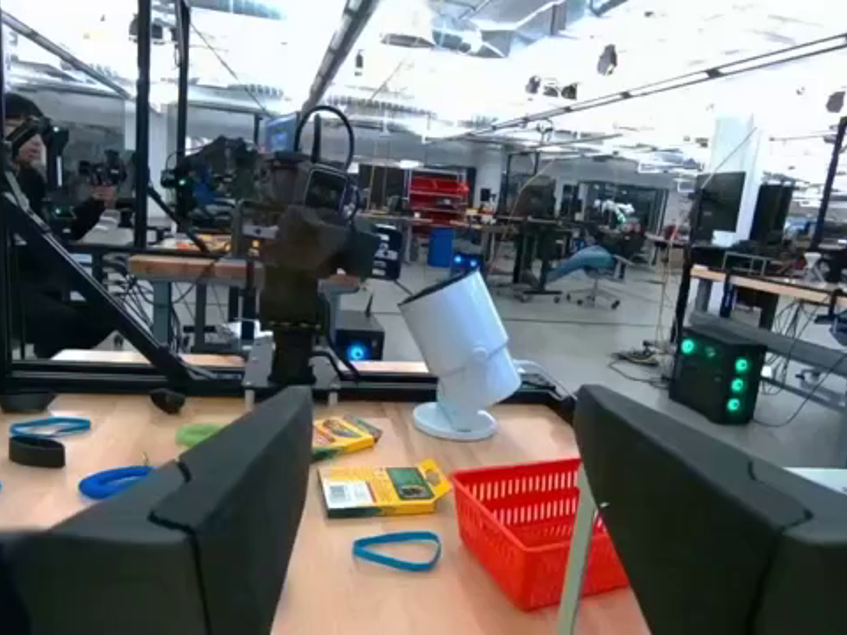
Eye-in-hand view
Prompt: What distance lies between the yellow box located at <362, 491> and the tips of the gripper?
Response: 43.9 cm.

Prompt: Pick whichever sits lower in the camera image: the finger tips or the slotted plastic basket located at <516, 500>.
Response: The slotted plastic basket located at <516, 500>.

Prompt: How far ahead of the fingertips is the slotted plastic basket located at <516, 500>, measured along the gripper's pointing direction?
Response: 30.9 cm.

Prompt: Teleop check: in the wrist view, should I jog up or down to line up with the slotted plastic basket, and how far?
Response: Down: 26.6 cm.

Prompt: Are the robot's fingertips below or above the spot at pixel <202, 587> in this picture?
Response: Above.

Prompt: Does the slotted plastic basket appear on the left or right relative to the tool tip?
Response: Right.

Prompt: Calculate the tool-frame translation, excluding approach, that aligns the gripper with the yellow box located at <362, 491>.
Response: Left: 4.3 cm, down: 27.8 cm.

